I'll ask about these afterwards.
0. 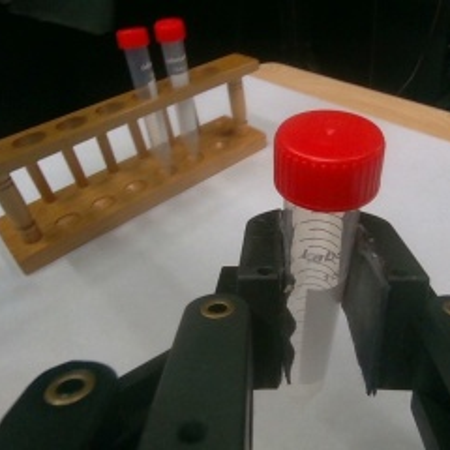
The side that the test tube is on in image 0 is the right.
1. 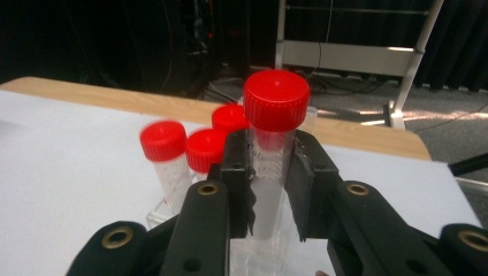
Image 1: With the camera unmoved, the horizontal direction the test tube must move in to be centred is right.
